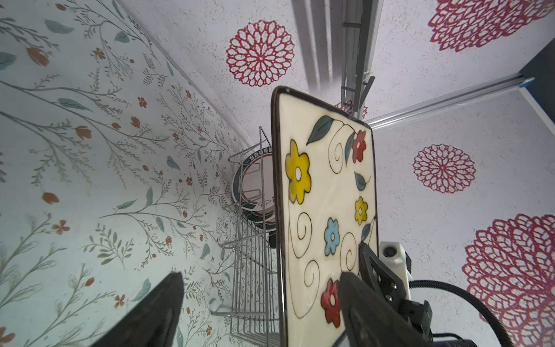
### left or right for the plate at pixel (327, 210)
Right

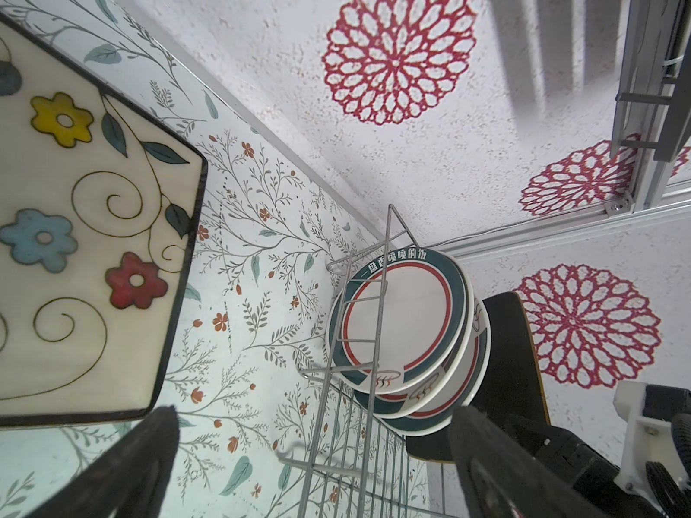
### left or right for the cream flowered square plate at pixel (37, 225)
Left

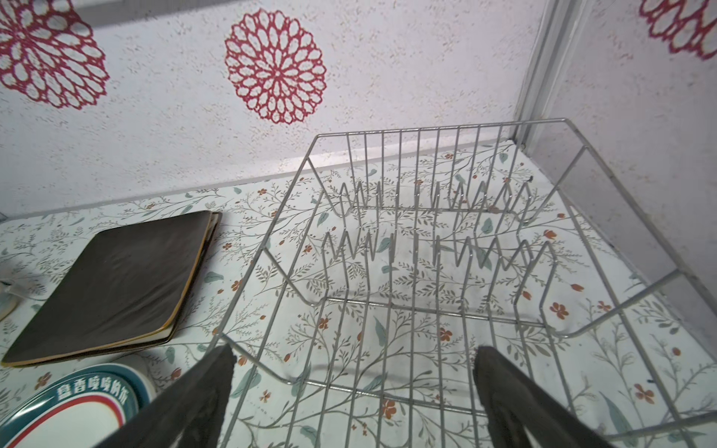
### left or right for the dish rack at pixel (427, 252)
Right

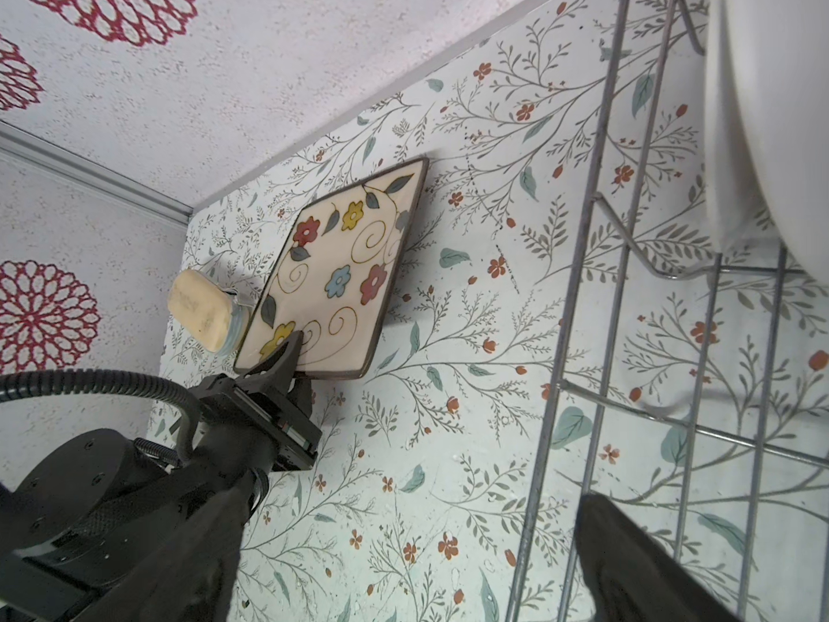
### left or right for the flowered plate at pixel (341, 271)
Left

